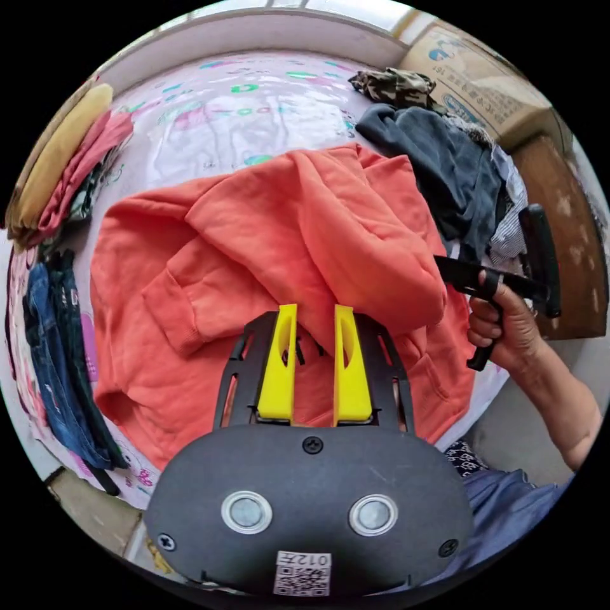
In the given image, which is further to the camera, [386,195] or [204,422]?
[386,195]

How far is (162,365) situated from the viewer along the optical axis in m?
0.19

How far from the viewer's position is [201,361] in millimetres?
217

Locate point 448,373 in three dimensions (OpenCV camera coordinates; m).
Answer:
(0.307, 0.136, 0.298)

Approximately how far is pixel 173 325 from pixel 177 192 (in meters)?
0.18

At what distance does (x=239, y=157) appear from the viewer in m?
0.26

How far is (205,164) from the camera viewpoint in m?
0.25

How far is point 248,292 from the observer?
217mm

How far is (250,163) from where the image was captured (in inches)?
10.46

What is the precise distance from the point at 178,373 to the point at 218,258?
17.0 centimetres

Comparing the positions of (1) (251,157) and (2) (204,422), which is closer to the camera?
(2) (204,422)

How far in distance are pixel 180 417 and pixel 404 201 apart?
1.733 feet

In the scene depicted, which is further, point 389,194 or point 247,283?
point 389,194

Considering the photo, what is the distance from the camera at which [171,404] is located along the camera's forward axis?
18.2 cm

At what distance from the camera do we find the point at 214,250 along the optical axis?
213mm

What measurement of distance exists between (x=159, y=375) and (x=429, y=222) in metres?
0.54

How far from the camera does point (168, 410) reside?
17.7 centimetres

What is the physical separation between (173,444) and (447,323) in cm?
53.5

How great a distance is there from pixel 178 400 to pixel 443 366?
1.561 ft

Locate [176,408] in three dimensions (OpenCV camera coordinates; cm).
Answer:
(-17.8, 13.6, 18.5)

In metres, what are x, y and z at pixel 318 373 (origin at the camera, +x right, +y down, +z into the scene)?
(0.018, 0.091, 0.248)
